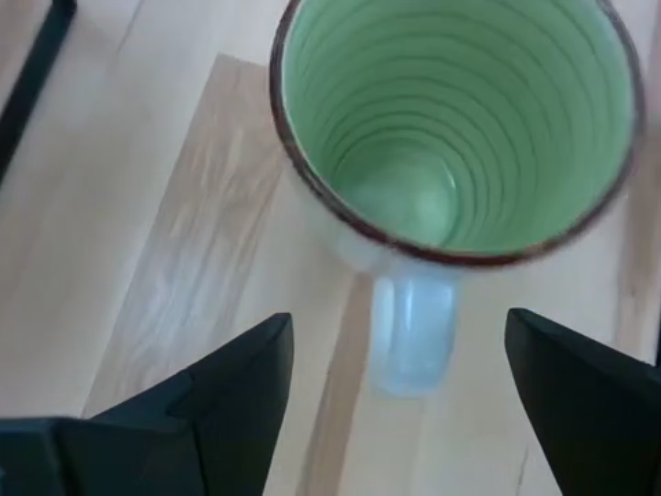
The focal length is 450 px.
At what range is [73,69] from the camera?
21.3 centimetres

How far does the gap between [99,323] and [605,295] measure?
0.738 feet

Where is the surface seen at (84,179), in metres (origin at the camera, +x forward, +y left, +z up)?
(0.203, 0.108, 0.030)

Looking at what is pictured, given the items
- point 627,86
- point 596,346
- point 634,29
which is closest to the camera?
point 596,346

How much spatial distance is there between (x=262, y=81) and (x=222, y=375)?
17.5cm

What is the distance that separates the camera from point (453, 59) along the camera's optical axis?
14.0 centimetres

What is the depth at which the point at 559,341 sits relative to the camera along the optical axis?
82 mm

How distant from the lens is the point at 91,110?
210 millimetres

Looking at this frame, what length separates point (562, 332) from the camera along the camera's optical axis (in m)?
0.087

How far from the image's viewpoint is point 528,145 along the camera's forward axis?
0.139 meters

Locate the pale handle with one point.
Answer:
(411, 331)

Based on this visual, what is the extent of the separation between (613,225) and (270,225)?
0.540ft

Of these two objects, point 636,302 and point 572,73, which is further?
point 636,302

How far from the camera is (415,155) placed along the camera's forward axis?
18.9cm

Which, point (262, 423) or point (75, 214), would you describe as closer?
point (262, 423)

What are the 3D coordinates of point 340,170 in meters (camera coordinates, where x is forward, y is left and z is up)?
(0.188, -0.005, 0.033)

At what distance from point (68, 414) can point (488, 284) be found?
0.184 meters

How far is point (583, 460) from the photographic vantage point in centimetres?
7.3
